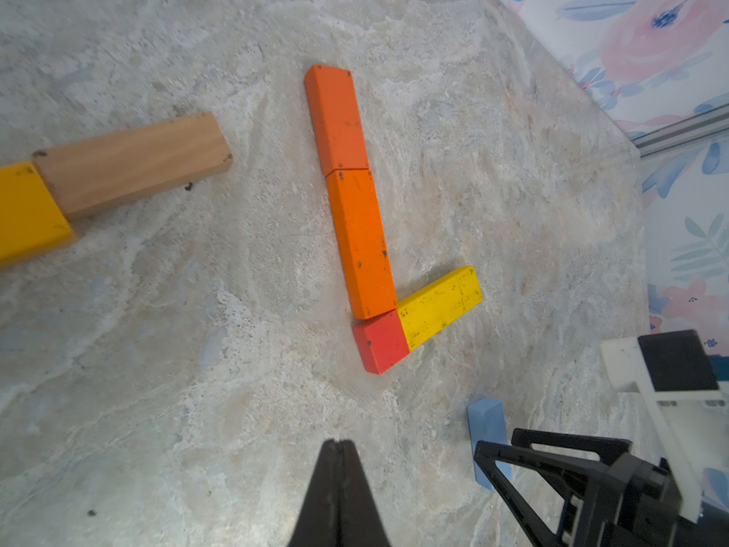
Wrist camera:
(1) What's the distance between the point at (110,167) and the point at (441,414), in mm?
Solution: I'd say 252 mm.
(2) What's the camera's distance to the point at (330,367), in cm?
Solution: Its depth is about 19.0 cm.
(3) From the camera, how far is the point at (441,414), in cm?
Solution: Roughly 24.4 cm from the viewpoint.
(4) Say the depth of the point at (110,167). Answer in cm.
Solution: Depth: 12.1 cm.
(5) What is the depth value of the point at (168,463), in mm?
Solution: Its depth is about 135 mm.
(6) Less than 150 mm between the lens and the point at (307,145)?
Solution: No
